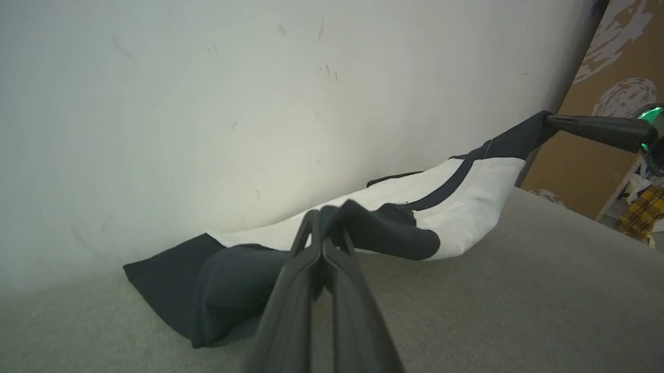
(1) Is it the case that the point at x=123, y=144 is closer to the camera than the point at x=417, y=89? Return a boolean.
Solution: True
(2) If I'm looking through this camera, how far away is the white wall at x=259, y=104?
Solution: 0.402 meters.
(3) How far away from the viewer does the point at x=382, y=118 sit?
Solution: 0.541 meters.
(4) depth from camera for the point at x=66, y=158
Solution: 0.312 meters.
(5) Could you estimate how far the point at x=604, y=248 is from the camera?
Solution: 0.364 meters.
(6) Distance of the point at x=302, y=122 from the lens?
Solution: 0.452 meters.
